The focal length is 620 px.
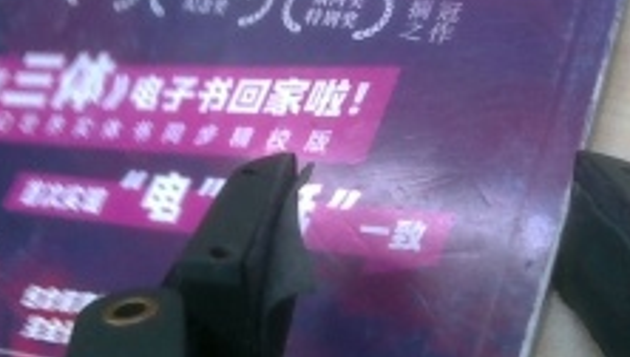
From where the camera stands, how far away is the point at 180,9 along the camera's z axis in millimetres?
165

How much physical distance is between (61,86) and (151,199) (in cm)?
5.2

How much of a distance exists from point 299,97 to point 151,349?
0.274 feet

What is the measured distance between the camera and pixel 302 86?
13.9cm

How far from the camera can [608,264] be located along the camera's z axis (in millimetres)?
77

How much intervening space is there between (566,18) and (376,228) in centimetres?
5.7

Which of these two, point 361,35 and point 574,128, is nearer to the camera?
point 574,128

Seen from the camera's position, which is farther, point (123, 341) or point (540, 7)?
point (540, 7)

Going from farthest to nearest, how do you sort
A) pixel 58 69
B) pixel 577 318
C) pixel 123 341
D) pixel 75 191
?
pixel 58 69 > pixel 75 191 > pixel 577 318 > pixel 123 341

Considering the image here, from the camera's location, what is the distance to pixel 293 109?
137 millimetres

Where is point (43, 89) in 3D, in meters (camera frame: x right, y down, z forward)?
(-0.073, -0.025, 0.175)

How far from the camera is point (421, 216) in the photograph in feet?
0.382

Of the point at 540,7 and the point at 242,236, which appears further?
the point at 540,7

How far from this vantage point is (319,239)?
4.41 inches

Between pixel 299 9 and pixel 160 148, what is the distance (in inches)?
1.84

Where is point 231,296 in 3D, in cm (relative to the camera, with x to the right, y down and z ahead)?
(-0.9, 1.3, 7.2)

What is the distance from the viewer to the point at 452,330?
10.6 centimetres

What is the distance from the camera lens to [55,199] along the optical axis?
0.156 metres

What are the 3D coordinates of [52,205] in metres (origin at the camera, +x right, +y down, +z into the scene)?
(-0.063, 0.006, 0.156)

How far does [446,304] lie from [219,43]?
0.086m

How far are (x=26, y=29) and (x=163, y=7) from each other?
0.158 feet

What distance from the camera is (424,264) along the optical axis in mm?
112

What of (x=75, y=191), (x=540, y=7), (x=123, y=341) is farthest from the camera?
(x=75, y=191)
